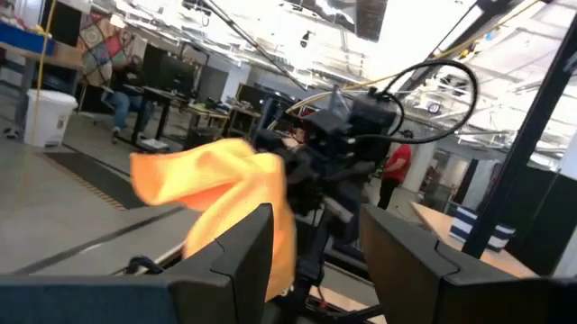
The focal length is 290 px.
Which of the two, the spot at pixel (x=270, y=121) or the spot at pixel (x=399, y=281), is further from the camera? That would be the spot at pixel (x=270, y=121).
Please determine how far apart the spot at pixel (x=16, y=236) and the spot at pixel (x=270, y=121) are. They're about 1.97 m apart.
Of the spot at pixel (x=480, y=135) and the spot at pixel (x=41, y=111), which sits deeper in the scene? Farther: the spot at pixel (x=480, y=135)
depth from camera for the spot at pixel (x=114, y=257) I'd estimate 2.07 m.
